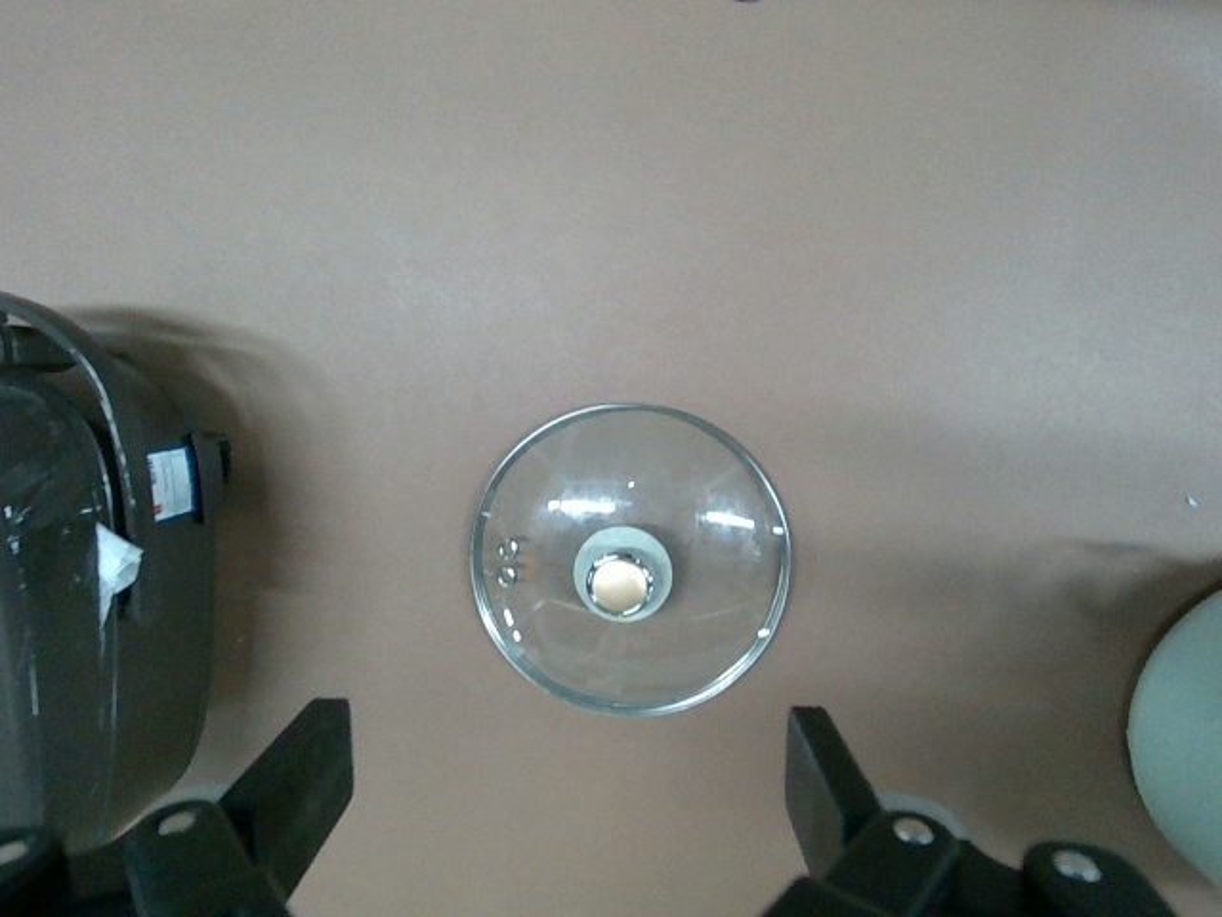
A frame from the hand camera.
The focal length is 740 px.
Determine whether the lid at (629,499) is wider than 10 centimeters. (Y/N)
Y

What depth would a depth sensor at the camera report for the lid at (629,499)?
55.5 centimeters

